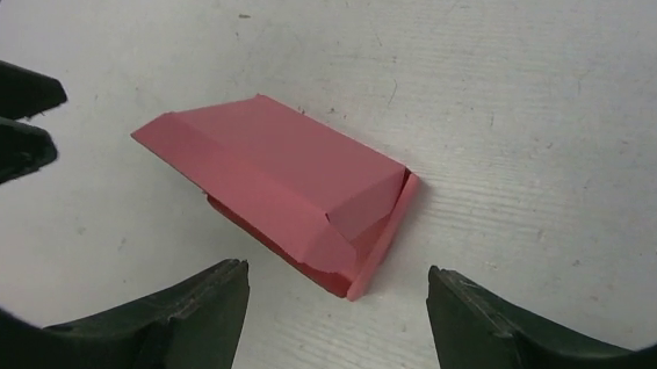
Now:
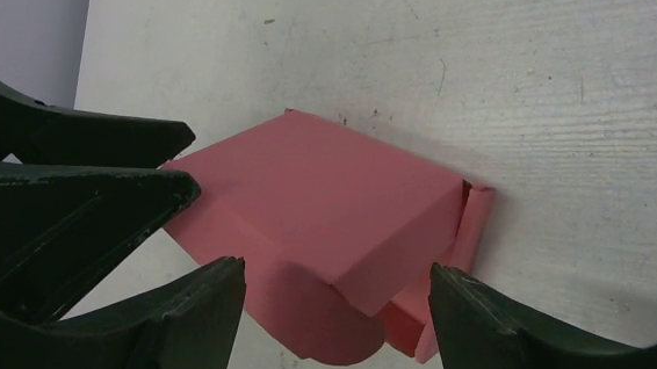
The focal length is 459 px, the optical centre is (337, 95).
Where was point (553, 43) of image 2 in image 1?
[478, 85]
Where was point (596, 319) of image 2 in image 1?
[474, 276]
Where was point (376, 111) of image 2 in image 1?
[333, 109]
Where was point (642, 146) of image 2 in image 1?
[523, 164]
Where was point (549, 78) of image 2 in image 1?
[471, 108]
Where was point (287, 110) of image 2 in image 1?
[258, 94]
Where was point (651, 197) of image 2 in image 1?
[523, 197]
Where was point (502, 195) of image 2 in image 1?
[425, 184]
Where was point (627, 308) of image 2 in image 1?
[495, 269]
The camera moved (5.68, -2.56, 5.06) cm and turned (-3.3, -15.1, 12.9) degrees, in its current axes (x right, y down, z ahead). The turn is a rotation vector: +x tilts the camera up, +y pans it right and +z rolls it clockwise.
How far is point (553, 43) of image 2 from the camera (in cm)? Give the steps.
Match in image 1: (478, 85)
Lens distortion: small
Without the rotation = (478, 85) rotated by (3.3, 15.1, -12.9) degrees = (616, 5)
Shift in x = 616 − 553 = 63 px
Pixels from centre = 616 − 337 = 279 px
Depth = (focal length × move right − pixels from centre × move ahead) / shift = (459 × 5.68 − 279 × 5.06) / 63 = (2607.12 − 1411.74) / 63 = 1195.38 / 63 = 19.0 cm
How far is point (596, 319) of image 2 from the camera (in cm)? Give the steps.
Match in image 1: (474, 276)
Lens distortion: small
Without the rotation = (474, 276) rotated by (3.3, 15.1, -12.9) degrees = (656, 215)
Shift in y = 215 − 319 = -104 px
Pixels from centre = 215 − 95 = 120 px
Depth = (focal length × move down − pixels from centre × move ahead) / shift = (459 × (-2.56) − 120 × 5.06) / (-104) = (-1175.04 − 607.2) / (-104) = -1782.24 / (-104) = 17.1 cm
